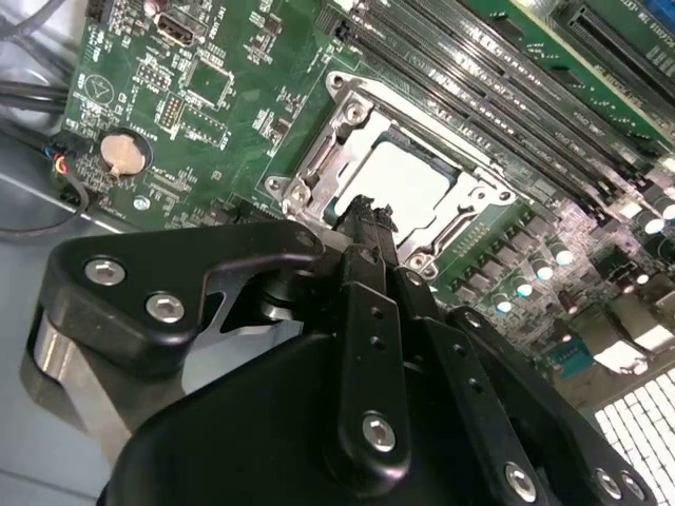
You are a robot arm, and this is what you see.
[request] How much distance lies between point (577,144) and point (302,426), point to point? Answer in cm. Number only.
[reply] 17.6
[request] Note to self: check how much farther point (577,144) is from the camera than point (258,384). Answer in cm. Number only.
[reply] 11.1
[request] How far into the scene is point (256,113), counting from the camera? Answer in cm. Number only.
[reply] 18.2
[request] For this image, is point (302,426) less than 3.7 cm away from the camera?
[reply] no
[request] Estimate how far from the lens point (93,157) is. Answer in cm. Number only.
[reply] 19.7
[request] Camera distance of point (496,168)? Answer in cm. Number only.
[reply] 18.9
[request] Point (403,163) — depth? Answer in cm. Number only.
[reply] 18.3
